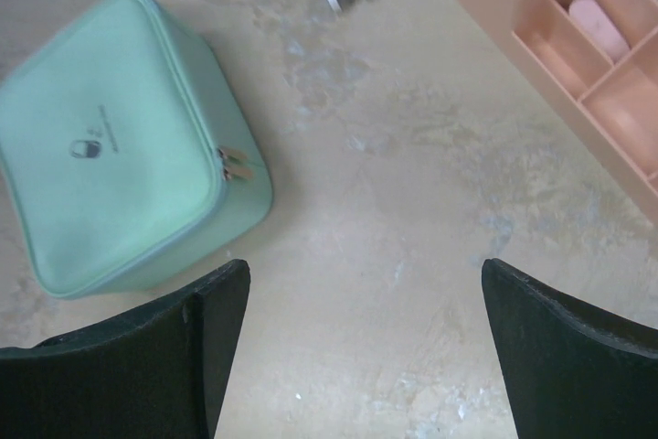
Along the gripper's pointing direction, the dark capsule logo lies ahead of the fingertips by 0.213 m.
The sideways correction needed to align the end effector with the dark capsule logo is 0.271 m to the left.
